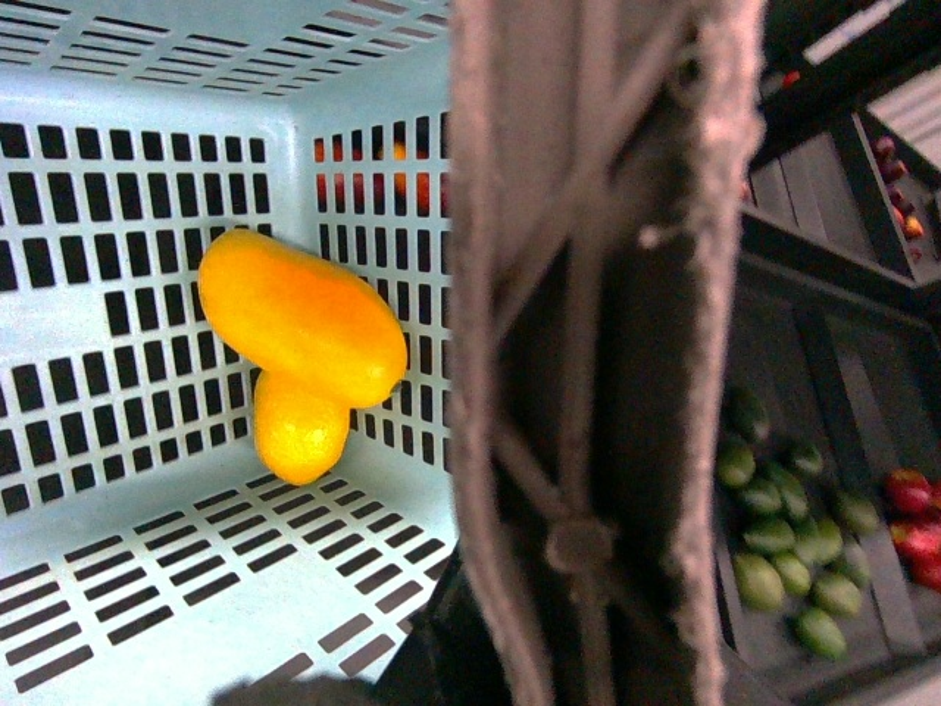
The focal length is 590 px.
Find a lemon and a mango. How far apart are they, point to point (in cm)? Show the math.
Lemon: pixel (300, 427), depth ≈ 30.7 cm
Mango: pixel (302, 318), depth ≈ 27.5 cm
Offset across the image ≈ 5.5 cm
Depth offset = 30.7 - 27.5 = 3.2 cm
Total distance = sqrt(offset across the image^2 + depth offset^2) = sqrt(5.5^2 + 3.2^2) = 6.4 cm
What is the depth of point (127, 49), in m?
0.21
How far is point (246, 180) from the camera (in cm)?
30.2
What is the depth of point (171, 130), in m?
0.27
